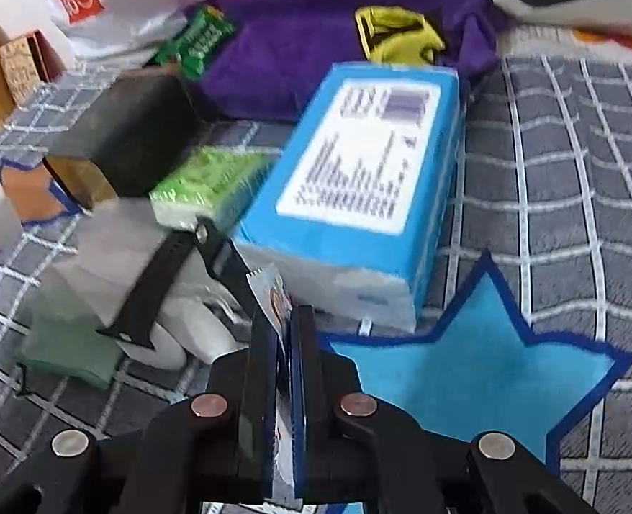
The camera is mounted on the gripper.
Prompt: Say whether the point at 249,432 is located less than 40 millimetres from the camera that shot this.
Response: No

Prompt: Camera distance of the point at 398,380? Write numbers in words.
Response: Two hundred nine millimetres

Prompt: How much farther away does the point at 378,32 sit than the point at 550,359? Write numbers in words.
Response: One hundred eighty-two millimetres

Prompt: please estimate depth for the point at 602,378
Write numbers in words.
Response: One hundred seventy-six millimetres

Prompt: how far away is the point at 55,225 from the camera in this shot
Write numbers in words.
Response: Three hundred thirty-nine millimetres

Prompt: Where along the depth axis is the point at 377,28, counting from the camera? Write numbers in words.
Response: Three hundred eighty-three millimetres

Prompt: How far is it from the point at 55,225 over to the point at 398,380? Write numbers in words.
Response: Three hundred seven millimetres

